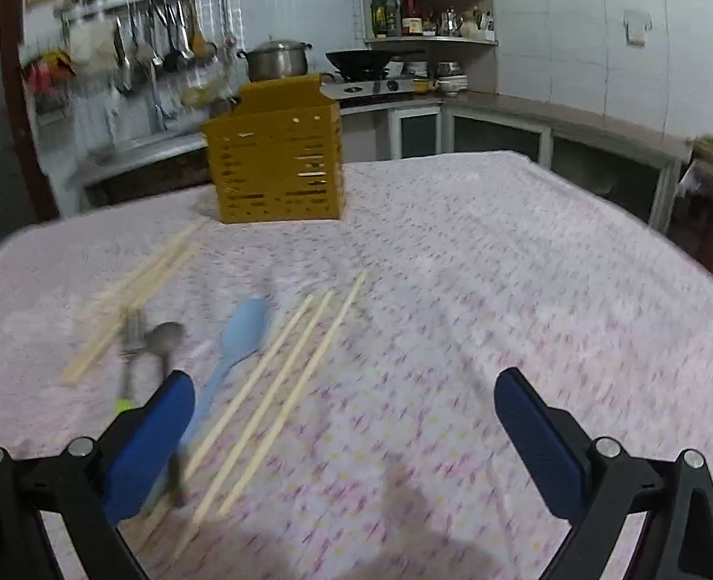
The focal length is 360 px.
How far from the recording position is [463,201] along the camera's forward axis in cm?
41.8

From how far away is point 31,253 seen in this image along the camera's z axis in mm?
403

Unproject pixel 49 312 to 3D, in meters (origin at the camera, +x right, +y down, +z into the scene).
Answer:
(-0.320, 0.031, 0.278)

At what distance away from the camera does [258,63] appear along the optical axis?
3.730ft

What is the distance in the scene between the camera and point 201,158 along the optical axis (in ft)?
3.454

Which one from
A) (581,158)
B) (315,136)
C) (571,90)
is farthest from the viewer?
(571,90)

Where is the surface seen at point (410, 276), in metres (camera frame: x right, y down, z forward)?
(0.044, -0.011, 0.299)

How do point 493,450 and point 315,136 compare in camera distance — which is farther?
point 315,136

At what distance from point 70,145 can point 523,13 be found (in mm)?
2284

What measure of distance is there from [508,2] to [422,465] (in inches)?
85.02

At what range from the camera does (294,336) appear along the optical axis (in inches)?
9.73

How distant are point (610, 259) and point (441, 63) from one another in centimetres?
195.5

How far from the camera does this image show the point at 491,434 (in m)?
0.173

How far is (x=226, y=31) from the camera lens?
122.5 cm

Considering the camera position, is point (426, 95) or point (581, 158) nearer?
point (581, 158)

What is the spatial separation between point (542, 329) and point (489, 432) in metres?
0.096

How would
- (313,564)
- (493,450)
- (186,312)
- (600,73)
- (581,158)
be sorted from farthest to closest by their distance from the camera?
(600,73) → (581,158) → (186,312) → (493,450) → (313,564)

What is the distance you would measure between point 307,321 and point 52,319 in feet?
0.878

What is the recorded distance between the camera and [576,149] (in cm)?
109.7

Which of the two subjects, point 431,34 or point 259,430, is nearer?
point 259,430

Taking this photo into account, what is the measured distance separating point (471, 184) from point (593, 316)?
0.931ft

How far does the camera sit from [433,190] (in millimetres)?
455

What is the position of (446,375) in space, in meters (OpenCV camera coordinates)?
(0.054, 0.052, 0.211)
